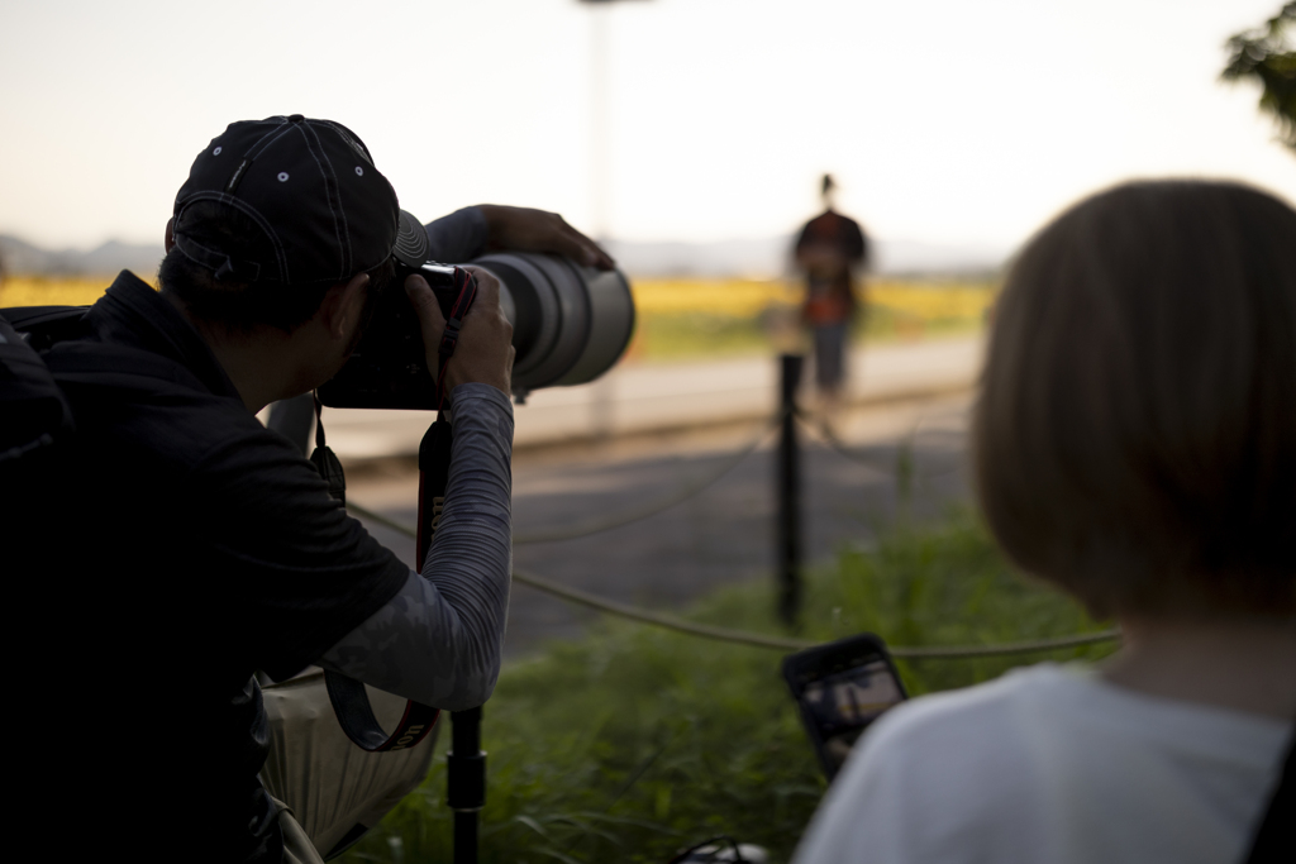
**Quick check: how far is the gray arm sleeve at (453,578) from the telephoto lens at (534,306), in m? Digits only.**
0.39

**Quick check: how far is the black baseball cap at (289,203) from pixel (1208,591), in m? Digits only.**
0.77

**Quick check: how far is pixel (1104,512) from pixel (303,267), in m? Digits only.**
0.68

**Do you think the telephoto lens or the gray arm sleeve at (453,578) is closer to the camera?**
gray arm sleeve

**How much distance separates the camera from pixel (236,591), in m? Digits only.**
1.36

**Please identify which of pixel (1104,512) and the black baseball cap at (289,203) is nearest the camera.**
pixel (1104,512)

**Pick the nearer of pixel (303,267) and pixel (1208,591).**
pixel (1208,591)

